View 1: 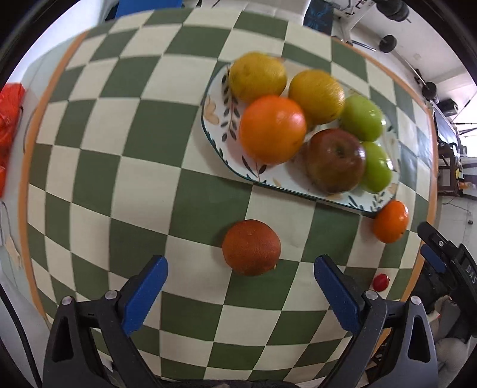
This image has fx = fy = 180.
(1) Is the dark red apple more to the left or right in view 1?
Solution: right
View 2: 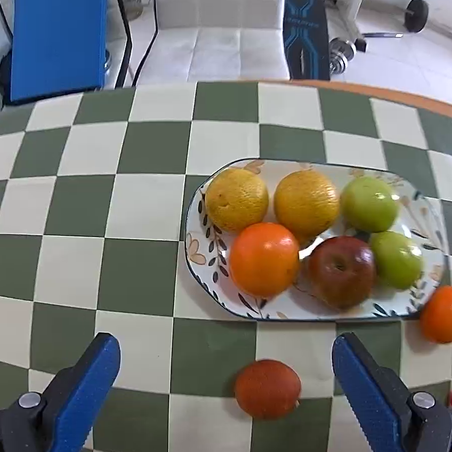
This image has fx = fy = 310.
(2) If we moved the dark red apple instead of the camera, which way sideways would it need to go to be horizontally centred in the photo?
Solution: left
